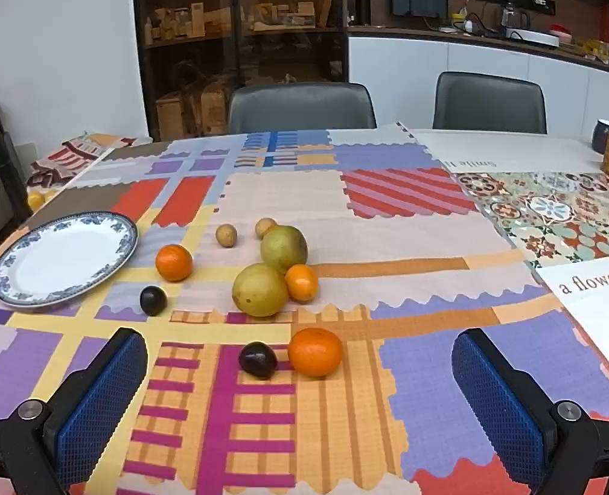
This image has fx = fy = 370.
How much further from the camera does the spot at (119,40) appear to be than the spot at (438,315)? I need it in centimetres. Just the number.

113.4

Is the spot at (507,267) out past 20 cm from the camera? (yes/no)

Yes.

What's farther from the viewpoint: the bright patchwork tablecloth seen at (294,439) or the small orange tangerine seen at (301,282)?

small orange tangerine

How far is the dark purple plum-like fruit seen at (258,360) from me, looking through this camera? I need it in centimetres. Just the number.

26.9

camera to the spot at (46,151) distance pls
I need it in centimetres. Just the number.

173.0

